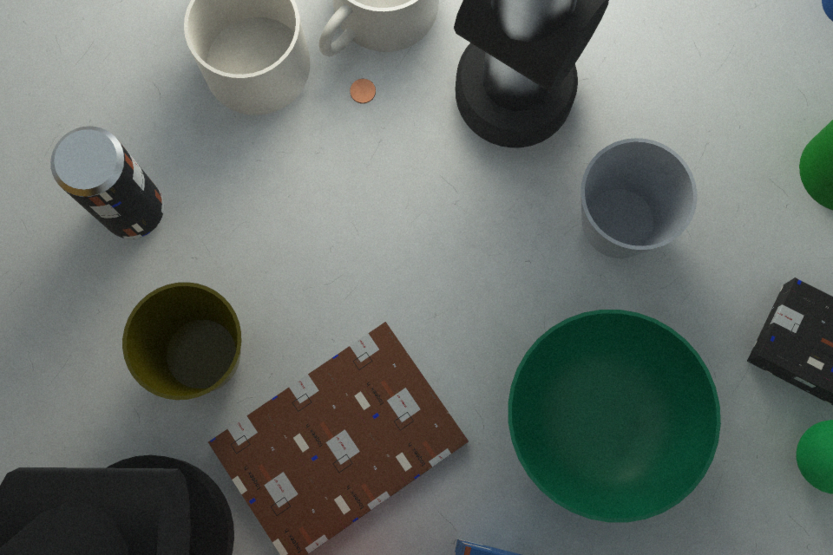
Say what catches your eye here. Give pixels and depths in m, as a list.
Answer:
- cup (636, 198): 0.909 m

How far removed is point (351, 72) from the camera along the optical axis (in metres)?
0.937

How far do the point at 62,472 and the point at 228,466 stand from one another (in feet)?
0.610

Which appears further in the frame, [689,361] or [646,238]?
[646,238]

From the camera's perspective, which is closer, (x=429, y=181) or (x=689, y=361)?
(x=689, y=361)

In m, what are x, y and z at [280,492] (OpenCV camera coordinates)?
(-0.106, 0.168, 0.853)

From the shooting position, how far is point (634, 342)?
859 millimetres

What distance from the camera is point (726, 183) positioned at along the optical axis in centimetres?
91.5

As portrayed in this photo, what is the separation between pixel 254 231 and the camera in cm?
90.8

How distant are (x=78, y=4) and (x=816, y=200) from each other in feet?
2.147

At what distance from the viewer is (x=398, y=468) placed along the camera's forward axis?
0.856 metres

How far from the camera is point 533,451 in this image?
84.5cm

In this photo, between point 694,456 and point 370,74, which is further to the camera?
point 370,74

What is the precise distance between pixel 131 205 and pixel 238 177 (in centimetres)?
11.2

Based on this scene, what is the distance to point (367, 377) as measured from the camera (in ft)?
2.859

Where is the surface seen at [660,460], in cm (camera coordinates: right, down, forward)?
(19.1, 14.3, 85.2)

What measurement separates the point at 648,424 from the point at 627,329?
0.081 meters

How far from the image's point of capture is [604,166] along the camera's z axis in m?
0.857
